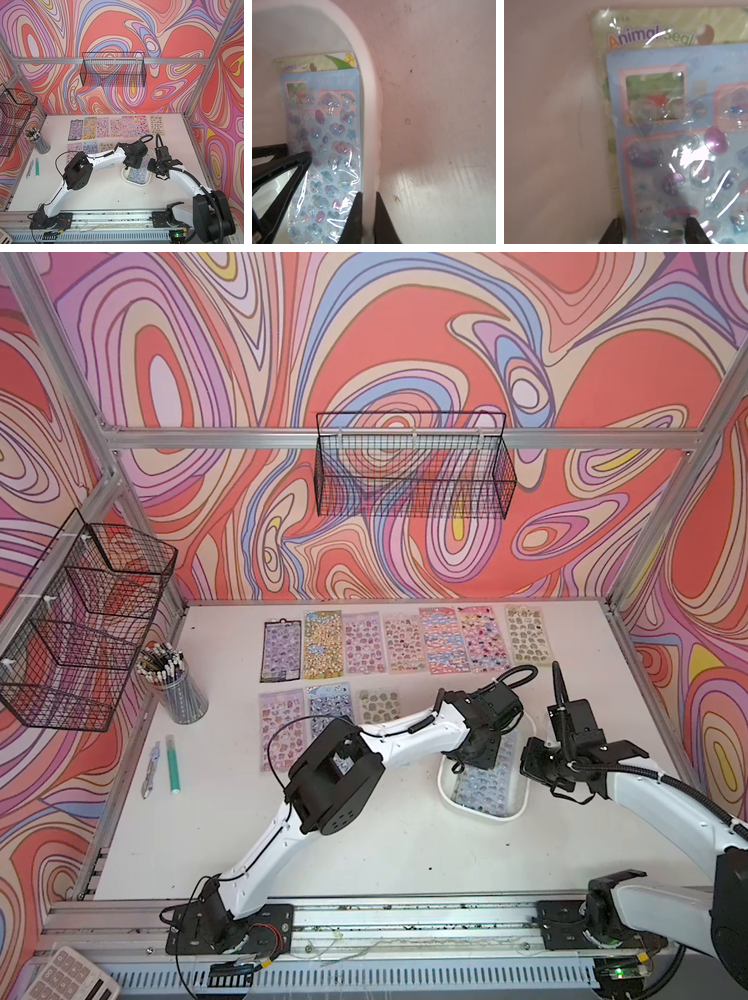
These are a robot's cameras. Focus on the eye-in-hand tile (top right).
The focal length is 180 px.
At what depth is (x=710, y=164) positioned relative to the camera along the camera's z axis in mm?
87

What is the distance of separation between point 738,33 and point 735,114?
0.113 feet

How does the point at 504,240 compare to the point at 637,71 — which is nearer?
the point at 637,71

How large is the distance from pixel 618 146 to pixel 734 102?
59mm

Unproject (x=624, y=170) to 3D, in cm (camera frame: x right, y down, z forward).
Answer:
(0.0, 2.2, 9.0)

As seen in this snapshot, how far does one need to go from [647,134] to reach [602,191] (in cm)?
3.5

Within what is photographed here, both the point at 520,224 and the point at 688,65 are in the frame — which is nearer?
the point at 688,65

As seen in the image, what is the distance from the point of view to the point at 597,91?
3.40 inches

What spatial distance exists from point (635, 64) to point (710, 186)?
69 mm

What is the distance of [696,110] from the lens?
8.2cm

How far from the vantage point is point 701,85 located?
80 millimetres

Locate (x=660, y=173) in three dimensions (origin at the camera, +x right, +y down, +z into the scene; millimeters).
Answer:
(18, 24, 89)

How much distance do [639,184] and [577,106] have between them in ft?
0.152

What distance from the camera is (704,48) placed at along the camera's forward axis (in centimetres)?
7.7

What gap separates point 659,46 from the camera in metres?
0.078

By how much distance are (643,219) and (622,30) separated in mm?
86

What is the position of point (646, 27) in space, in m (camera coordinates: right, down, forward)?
(0.009, -0.038, 0.078)

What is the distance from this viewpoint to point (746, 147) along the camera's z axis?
8.5 cm

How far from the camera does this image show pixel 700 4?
0.078 meters

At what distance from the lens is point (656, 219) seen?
9.3 cm

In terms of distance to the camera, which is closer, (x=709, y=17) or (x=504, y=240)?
(x=709, y=17)
